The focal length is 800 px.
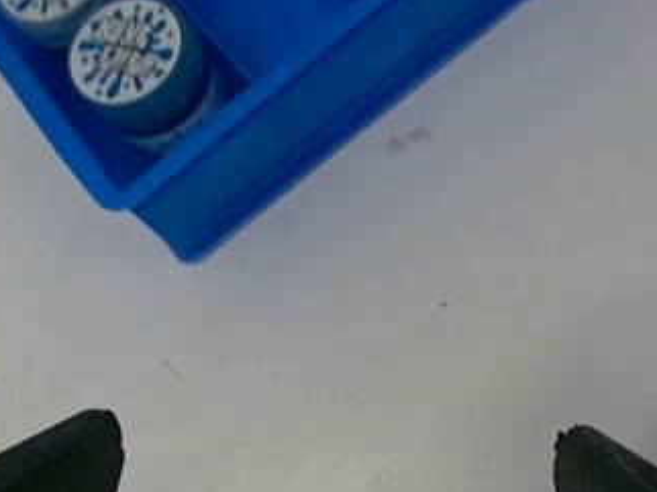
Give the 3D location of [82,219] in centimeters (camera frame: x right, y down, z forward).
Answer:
(-13.9, -1.4, 46.7)

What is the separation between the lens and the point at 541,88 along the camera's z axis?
17.07 inches

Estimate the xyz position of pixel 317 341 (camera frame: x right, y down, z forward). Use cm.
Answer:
(-0.6, 5.0, 41.0)

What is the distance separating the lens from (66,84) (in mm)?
425

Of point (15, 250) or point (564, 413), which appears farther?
point (15, 250)

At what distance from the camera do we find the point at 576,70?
0.43 meters

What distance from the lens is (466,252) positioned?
0.41m

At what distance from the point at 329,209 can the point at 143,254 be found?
0.11 metres

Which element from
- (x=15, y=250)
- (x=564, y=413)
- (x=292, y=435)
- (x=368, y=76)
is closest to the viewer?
(x=564, y=413)

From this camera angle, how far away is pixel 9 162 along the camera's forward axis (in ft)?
1.62

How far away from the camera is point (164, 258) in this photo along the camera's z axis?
1.467 ft

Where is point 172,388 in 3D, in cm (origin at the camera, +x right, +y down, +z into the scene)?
(-8.1, 7.5, 41.8)

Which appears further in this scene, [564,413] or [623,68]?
[623,68]

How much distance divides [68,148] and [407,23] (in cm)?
17.2

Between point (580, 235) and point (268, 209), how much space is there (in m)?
0.17

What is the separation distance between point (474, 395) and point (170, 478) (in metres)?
0.16

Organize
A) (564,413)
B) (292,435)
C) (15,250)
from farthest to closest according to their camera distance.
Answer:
(15,250), (292,435), (564,413)

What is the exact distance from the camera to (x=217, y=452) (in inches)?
15.75

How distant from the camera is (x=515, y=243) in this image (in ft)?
1.33

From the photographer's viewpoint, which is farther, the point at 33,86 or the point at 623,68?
the point at 623,68

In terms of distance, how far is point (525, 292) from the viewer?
1.296ft

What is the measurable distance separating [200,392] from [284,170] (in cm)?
12.5

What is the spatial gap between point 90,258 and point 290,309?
0.12 meters
